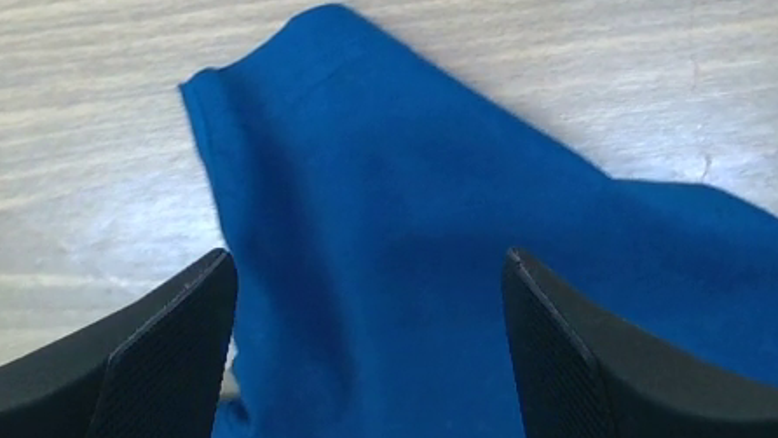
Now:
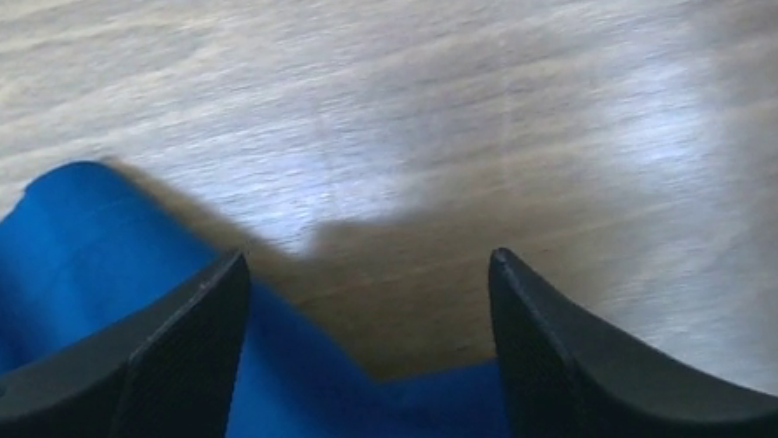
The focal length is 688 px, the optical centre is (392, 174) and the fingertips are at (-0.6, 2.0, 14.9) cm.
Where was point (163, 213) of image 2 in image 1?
[401, 54]
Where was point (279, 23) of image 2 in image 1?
out of view
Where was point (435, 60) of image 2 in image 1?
out of view
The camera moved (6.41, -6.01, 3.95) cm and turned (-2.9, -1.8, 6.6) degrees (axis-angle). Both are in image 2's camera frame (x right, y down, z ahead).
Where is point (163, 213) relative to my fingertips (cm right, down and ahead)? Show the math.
Match in image 1: (401, 54)
Lens distortion: small
Corrected for the turn = (401, 54) rotated by (2.9, 1.8, -6.6) degrees = (407, 16)
Parallax in x = 407 - 163 = 244 px
Pixels from centre = 407 - 392 = 15 px
Depth = (focal length × move right - pixels from centre × move ahead) / parallax = (688 × 6.41 - 15 × 3.95) / 244 = (4410.08 - 59.25) / 244 = 4350.83 / 244 = 17.8 cm
Right of the camera = (x - centre x) × depth / focal length = (163 - 392) × 17.8 / 688 = -5.9 cm
Down from the camera = (y - centre y) × depth / focal length = (213 - 174) × 17.8 / 688 = 1.0 cm
Offset = (right, down, depth) - fingertips = (-5.9, 1.0, 17.8) - (-0.6, 2.0, 14.9) = (-5.3, -1.0, 2.9) cm
Between the fingers? no
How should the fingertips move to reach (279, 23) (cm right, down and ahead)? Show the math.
Match in image 1: out of view, so can't triangulate
Depth ≈ 17.2 cm
Right of the camera = (x - centre x) × depth / focal length = (279 - 392) × 17.2 / 688 = -2.8 cm
Down from the camera = (y - centre y) × depth / focal length = (23 - 174) × 17.2 / 688 = -3.8 cm
Offset = (right, down, depth) - fingertips = (-2.8, -3.8, 17.2) - (-0.6, 2.0, 14.9) = (-2.2, -5.8, 2.3) cm
Between the fingers? no
